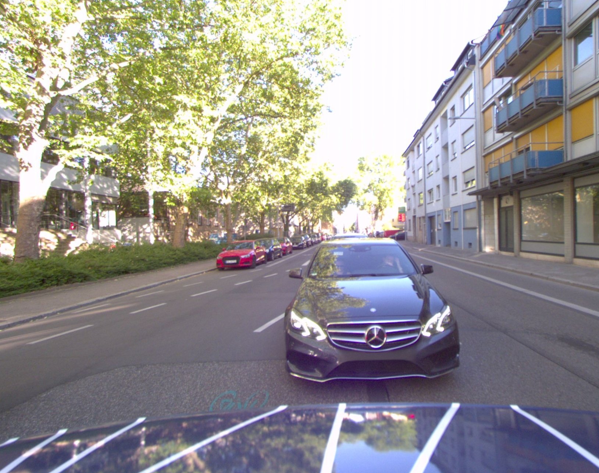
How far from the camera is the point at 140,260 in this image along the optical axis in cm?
1579

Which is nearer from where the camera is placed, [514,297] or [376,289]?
[376,289]

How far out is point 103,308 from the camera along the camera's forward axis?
9517 millimetres

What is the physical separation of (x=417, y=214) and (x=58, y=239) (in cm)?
3367

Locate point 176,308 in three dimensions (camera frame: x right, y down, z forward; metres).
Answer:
(-2.91, 1.76, 8.70)

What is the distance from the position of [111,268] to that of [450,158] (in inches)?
957

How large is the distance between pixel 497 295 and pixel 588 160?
570cm

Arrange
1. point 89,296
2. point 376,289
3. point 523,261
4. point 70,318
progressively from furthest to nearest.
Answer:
point 523,261
point 89,296
point 70,318
point 376,289

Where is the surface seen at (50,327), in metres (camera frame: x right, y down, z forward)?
(-5.00, 1.88, 7.65)

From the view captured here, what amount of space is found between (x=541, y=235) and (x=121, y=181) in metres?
37.7

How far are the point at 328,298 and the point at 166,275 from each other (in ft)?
43.2

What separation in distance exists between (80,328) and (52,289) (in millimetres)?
4652

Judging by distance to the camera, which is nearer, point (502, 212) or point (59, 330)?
point (59, 330)

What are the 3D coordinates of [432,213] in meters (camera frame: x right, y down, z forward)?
(13.78, -2.38, 32.70)

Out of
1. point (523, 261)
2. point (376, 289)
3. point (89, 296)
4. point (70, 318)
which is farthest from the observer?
point (523, 261)

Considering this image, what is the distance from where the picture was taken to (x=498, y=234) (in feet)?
58.1

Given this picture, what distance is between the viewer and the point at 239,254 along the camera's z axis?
54.3ft

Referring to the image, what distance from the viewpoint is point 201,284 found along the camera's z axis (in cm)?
1316

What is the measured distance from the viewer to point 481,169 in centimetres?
1976

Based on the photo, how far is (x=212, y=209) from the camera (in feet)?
176

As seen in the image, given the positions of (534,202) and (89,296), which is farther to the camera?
(534,202)

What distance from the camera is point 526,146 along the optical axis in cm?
1473

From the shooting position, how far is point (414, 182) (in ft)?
139
